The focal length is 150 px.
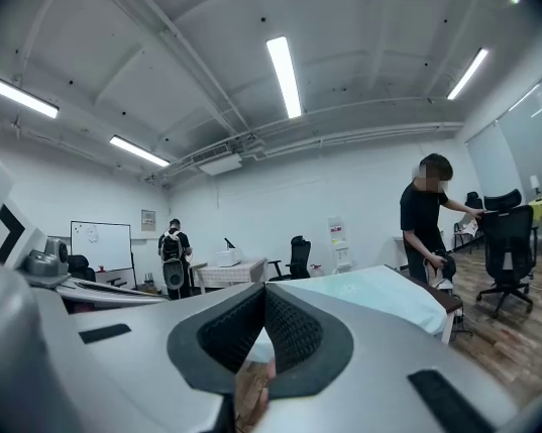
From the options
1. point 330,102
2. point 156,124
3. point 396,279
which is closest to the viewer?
point 396,279

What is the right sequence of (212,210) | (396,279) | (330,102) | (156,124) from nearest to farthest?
(396,279)
(156,124)
(330,102)
(212,210)

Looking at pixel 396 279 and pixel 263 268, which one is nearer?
pixel 396 279

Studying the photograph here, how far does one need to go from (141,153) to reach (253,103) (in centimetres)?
221.3

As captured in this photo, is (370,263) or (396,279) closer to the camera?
(396,279)

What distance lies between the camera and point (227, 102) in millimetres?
2260

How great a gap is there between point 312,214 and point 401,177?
204.1 centimetres

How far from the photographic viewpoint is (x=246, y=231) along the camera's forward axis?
327.6cm

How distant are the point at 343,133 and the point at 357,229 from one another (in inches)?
70.69

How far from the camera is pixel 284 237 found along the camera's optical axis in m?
3.06

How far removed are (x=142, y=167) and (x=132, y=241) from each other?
5.955 feet

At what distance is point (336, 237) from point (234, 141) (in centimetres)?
272.1

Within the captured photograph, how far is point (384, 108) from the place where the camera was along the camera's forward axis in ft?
8.10

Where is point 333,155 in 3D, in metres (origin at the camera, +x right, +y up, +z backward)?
(1.326, 1.271, -2.955)

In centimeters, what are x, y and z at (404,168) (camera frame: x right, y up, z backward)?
(278.3, 98.4, -250.9)

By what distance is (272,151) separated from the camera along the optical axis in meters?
2.74

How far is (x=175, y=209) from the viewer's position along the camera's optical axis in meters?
3.92

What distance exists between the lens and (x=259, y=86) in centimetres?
206.3

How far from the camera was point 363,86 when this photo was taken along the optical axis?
2212 millimetres

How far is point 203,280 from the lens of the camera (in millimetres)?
2288

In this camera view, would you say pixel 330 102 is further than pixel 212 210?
No

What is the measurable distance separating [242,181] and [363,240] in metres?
2.86

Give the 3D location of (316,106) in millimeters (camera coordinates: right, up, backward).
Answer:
(984, 2341, -2751)
